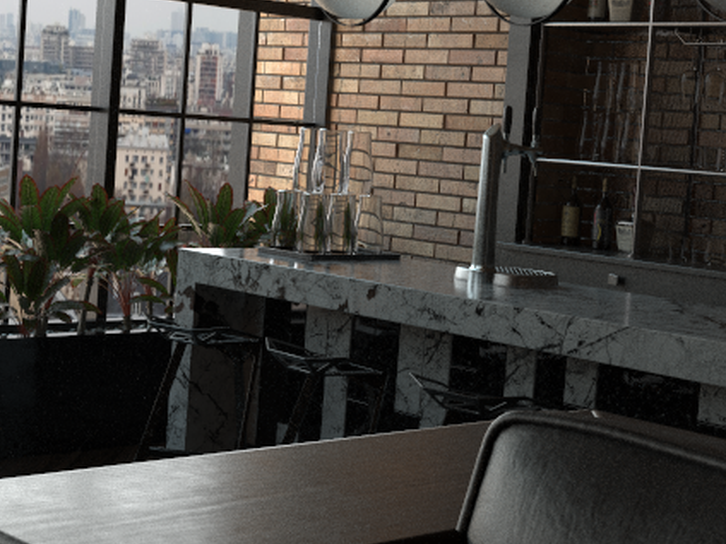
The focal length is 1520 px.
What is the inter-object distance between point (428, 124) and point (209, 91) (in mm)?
1010

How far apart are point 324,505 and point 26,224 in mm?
5327

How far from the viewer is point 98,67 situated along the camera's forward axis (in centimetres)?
648

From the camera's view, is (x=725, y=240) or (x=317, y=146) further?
(x=725, y=240)

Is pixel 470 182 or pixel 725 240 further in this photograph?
pixel 470 182

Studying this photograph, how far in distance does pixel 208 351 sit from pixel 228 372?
12cm

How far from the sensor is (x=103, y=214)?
601 cm

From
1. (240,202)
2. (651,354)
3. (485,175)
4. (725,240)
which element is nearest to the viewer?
(651,354)

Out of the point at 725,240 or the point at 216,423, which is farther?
the point at 725,240

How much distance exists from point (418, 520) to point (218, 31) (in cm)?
640

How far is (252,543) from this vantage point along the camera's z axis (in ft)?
1.94

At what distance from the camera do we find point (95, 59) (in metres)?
6.46

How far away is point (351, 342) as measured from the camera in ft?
15.2

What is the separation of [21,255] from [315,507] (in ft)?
17.5

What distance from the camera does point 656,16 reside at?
5.96m

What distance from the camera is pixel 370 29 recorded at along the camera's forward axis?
7089mm

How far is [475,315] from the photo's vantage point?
157 inches

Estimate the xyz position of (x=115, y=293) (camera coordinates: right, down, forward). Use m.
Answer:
(-1.08, 0.09, 6.68)

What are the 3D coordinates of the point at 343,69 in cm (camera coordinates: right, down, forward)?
(-9, -97, 722)

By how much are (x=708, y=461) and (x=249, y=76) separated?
6.59 metres

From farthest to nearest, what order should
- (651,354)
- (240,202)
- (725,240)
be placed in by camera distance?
1. (240,202)
2. (725,240)
3. (651,354)

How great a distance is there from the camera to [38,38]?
6.27 m

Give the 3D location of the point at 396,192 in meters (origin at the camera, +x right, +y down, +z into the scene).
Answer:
(0.15, -0.37, 6.97)
